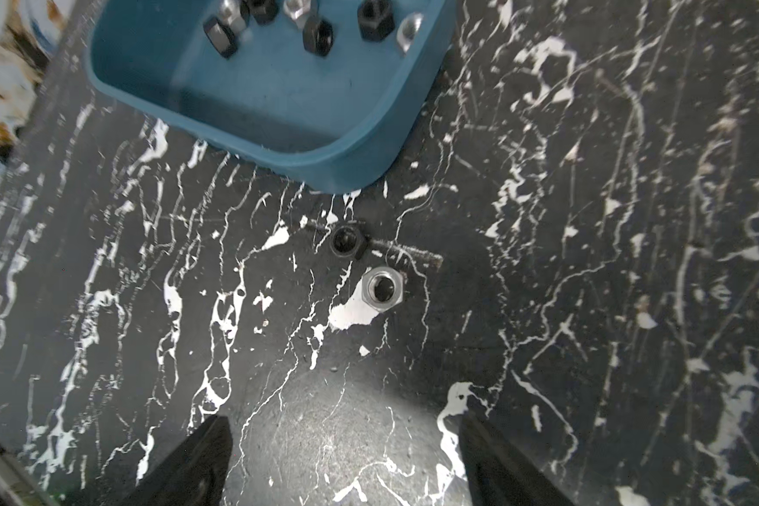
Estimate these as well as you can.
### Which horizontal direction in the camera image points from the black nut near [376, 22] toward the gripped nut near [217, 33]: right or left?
left

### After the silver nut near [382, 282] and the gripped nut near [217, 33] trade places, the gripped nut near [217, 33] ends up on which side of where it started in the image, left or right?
right

